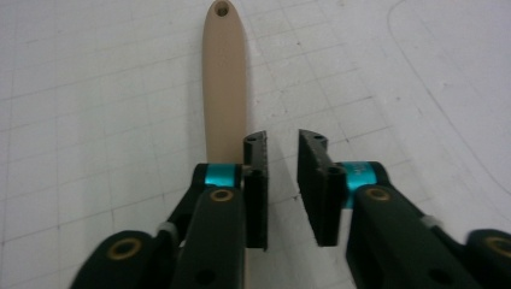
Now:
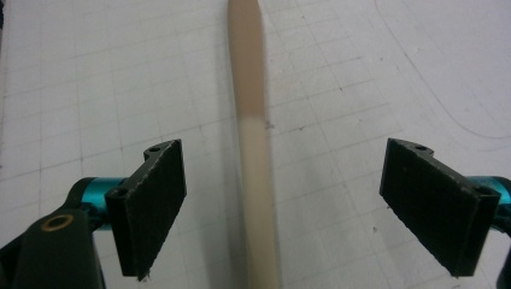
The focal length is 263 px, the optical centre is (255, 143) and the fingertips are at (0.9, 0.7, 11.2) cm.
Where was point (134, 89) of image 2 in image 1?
[82, 142]
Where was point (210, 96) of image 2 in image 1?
[179, 152]
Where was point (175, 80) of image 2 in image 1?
[135, 129]
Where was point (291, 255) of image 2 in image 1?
out of view
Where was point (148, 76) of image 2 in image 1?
[102, 124]
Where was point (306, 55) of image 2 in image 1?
[303, 95]
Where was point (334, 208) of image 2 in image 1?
out of view
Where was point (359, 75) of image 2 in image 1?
[371, 121]
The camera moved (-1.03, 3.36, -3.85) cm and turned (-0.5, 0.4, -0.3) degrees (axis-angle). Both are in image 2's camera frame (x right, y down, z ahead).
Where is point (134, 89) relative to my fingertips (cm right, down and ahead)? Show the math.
Match in image 1: (82, 142)
Lens distortion: small
Without the rotation = (82, 142) rotated by (0.5, -0.4, 0.3) degrees = (79, 139)
Parallax in x = 79 − 134 = -55 px
Pixels from centre = 79 − 255 = -176 px
Depth = (focal length × move right − pixels from centre × move ahead) ÷ parallax = (263 × (-1.03) − (-176) × (-3.85)) ÷ (-55) = (-270.89 − 677.6) ÷ (-55) = -948.49 ÷ (-55) = 17.2 cm
Right of the camera = (x − centre x) × depth ÷ focal length = (134 − 255) × 17.2 ÷ 263 = -7.9 cm
Down from the camera = (y − centre y) × depth ÷ focal length = (89 − 143) × 17.2 ÷ 263 = -3.5 cm
From the fingertips = (right, down, depth) − fingertips = (-7.9, -3.5, 17.2) − (0.9, 0.7, 11.2) = (-8.8, -4.2, 6.0) cm
Is that point where the fingertips would close? no
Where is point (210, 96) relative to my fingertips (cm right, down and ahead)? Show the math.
Match in image 1: (179, 152)
Lens distortion: small
Without the rotation = (179, 152) rotated by (0.5, -0.4, 0.3) degrees = (177, 149)
Parallax in y = 149 − 96 = 53 px
Pixels from centre = 149 − 143 = 6 px
Depth = (focal length × move down − pixels from centre × move ahead) ÷ parallax = (263 × 3.36 − 6 × (-3.85)) ÷ 53 = (883.68 − (-23.1)) ÷ 53 = 906.78 ÷ 53 = 17.1 cm
Right of the camera = (x − centre x) × depth ÷ focal length = (210 − 255) × 17.1 ÷ 263 = -2.9 cm
Down from the camera = (y − centre y) × depth ÷ focal length = (96 − 143) × 17.1 ÷ 263 = -3.1 cm
From the fingertips = (right, down, depth) − fingertips = (-2.9, -3.1, 17.1) − (0.9, 0.7, 11.2) = (-3.8, -3.8, 5.9) cm
Is that point where the fingertips would close? no
